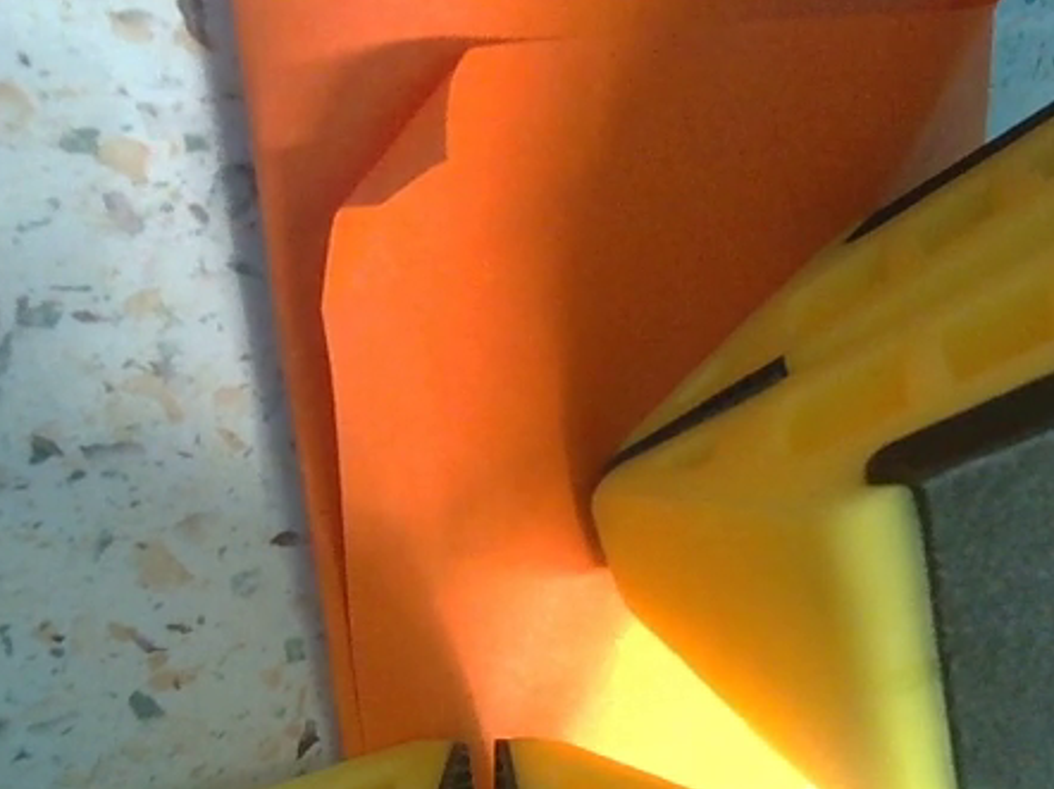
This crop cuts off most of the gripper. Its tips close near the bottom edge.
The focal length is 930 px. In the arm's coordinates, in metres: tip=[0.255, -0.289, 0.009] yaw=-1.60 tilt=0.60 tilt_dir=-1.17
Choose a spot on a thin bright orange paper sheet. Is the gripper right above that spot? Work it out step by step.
Thin bright orange paper sheet: at (571, 106)
Where the gripper would land: (475, 780)
Gap right in the image ≈ 0.008 m
Gap up in the image ≈ 0.065 m
Image right, in the arm's axes = (cos(yaw), sin(yaw)) = (cos(-1.60), sin(-1.60)) = (-0.029, -1.000)
Image up, in the arm's axes = (-sin(yaw), cos(yaw)) = (1.000, -0.029)
Move = gap right * image right + gap up * image up = 0.008 * (-0.029, -1.000) + 0.065 * (1.000, -0.029) = (0.065, -0.010) m
Target = tip + move = (0.255, -0.289) + (0.065, -0.010) = (0.320, -0.299) m
Length of the move = sqrt(0.065^2 + (-0.010)^2) = 0.066 m
Lined up (within 0.02 m)? 0.066 >= 0.02, so no
